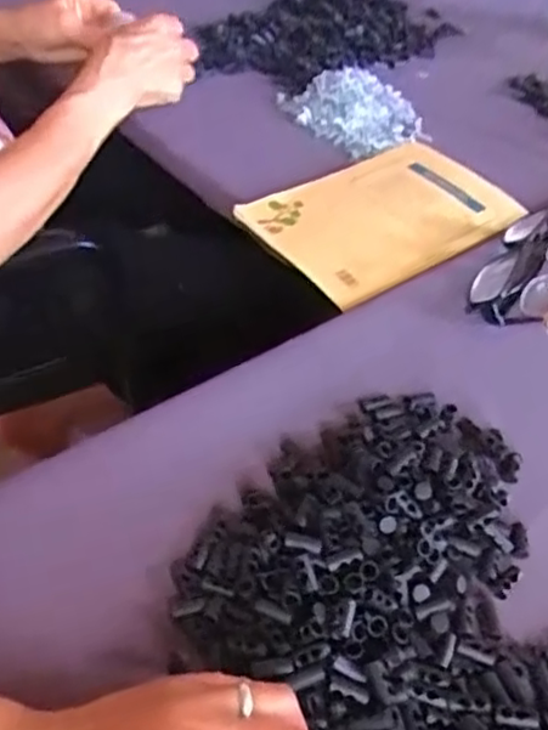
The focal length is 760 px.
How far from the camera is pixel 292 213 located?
63.2cm

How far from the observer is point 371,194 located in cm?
66.6

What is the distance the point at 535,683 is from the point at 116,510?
22.1cm

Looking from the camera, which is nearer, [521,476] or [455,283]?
[521,476]

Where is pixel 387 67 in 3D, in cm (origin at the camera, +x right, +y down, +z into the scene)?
(12.4, -32.7, 86.4)

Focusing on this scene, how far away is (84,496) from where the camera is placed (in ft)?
1.311

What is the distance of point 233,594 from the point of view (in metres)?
0.365

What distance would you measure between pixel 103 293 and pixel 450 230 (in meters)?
0.317

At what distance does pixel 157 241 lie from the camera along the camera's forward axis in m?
0.686

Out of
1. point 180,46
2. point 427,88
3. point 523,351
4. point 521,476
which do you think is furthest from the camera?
point 427,88

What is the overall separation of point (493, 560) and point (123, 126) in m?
0.496

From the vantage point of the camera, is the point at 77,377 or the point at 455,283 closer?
the point at 455,283

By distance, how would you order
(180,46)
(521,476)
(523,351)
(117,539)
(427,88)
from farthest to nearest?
(427,88) → (180,46) → (523,351) → (521,476) → (117,539)

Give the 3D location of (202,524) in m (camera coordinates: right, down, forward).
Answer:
(-0.038, 0.084, 0.398)

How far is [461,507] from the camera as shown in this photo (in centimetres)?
41.1

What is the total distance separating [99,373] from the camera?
799 mm

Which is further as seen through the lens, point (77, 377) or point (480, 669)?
point (77, 377)

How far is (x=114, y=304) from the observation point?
0.731 metres

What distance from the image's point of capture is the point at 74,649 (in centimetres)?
34.6

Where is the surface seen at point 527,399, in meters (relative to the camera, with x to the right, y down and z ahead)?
(0.160, 0.022, 0.488)

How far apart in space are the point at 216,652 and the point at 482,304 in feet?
1.038

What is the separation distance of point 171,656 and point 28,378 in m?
0.498
